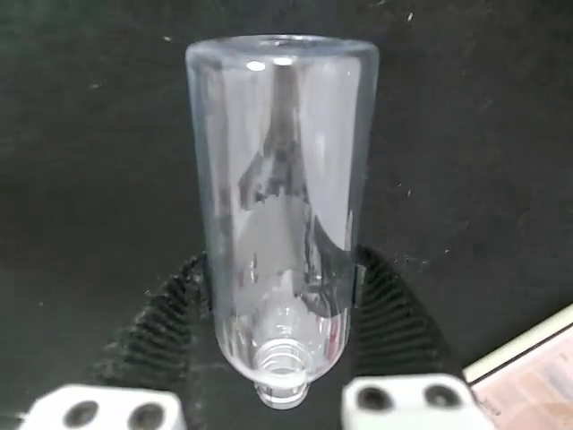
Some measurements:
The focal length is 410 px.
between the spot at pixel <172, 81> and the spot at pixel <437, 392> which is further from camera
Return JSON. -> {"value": "spot at pixel <172, 81>"}
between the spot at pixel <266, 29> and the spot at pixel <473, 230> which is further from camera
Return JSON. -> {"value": "spot at pixel <473, 230>"}
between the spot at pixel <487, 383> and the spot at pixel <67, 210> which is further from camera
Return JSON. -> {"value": "spot at pixel <487, 383>"}
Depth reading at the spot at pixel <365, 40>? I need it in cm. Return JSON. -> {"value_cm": 12.0}
